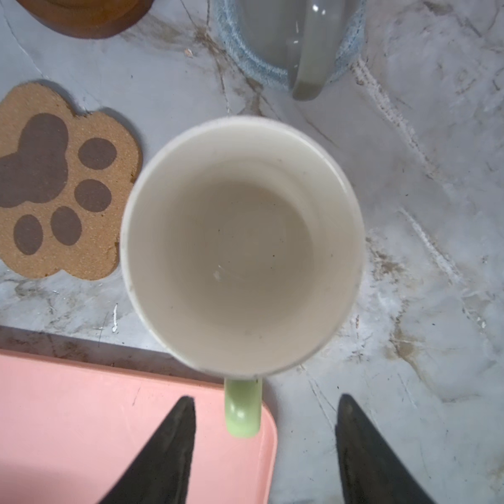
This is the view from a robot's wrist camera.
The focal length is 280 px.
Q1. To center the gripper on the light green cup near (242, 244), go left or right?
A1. Pretty sure it's left.

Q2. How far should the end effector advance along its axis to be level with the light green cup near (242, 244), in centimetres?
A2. That'd be 11.1 cm.

